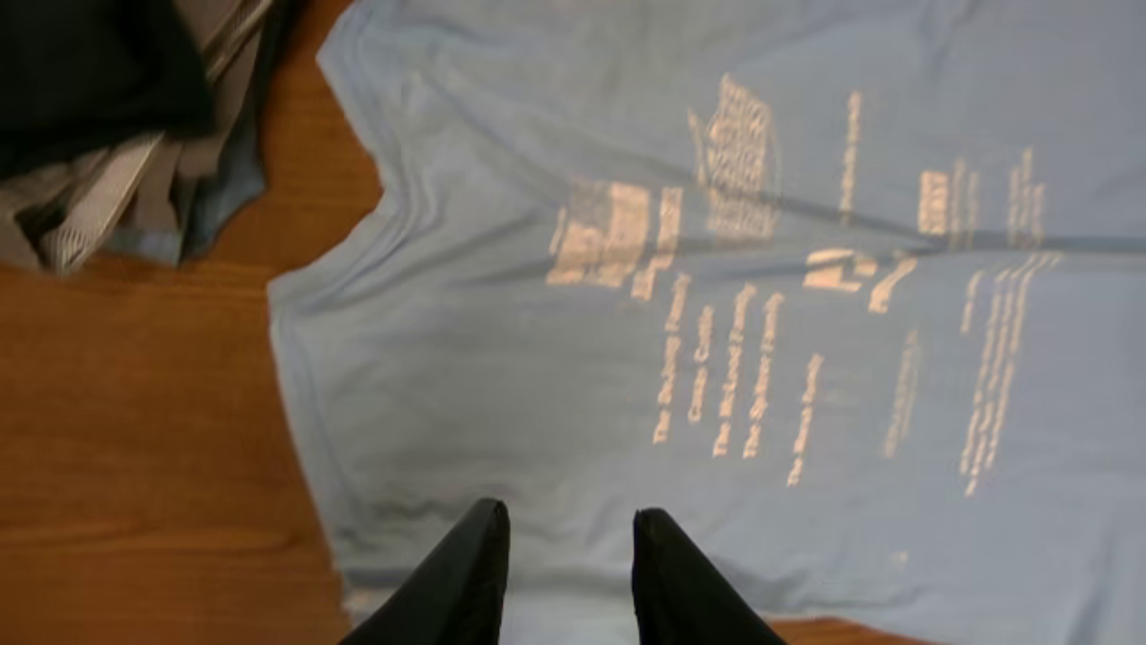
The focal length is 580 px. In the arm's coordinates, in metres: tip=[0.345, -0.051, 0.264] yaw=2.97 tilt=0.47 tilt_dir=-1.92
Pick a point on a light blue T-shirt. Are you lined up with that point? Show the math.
Light blue T-shirt: pixel (729, 289)
Going straight down, the gripper lands at: (534, 381)
Gap right in the picture ≈ 0.124 m
Gap up in the picture ≈ 0.059 m
Picture right, in the arm's axes = (cos(yaw), sin(yaw)) = (cos(2.97), sin(2.97)) = (-0.985, 0.171)
Picture up, in the arm's axes = (-sin(yaw), cos(yaw)) = (-0.171, -0.985)
Move = gap right × picture right + gap up × picture up = 0.124 × (-0.985, 0.171) + 0.059 × (-0.171, -0.985) = (-0.132, -0.037) m
New position = tip + move = (0.345, -0.051) + (-0.132, -0.037) = (0.213, -0.088) m
Length of the move = √((-0.132)² + (-0.037)²) = 0.137 m
Lined up (within 0.02 m)? 0.137 ≥ 0.02, so no
